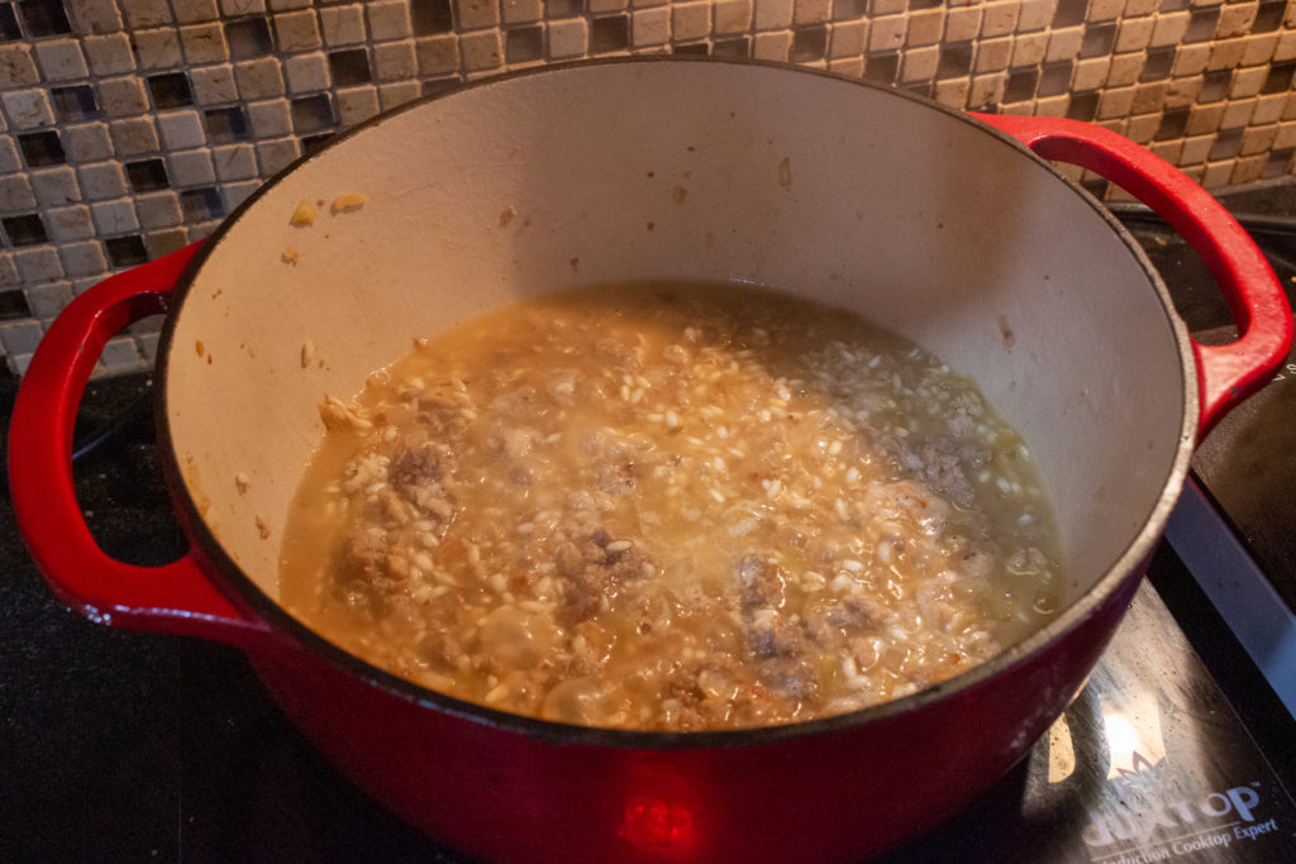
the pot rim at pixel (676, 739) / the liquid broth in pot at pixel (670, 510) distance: 15.9 centimetres.
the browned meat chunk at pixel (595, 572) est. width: 2.0 centimetres.
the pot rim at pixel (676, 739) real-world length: 22.0 centimetres.
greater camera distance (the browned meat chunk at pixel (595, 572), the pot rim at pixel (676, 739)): The browned meat chunk.
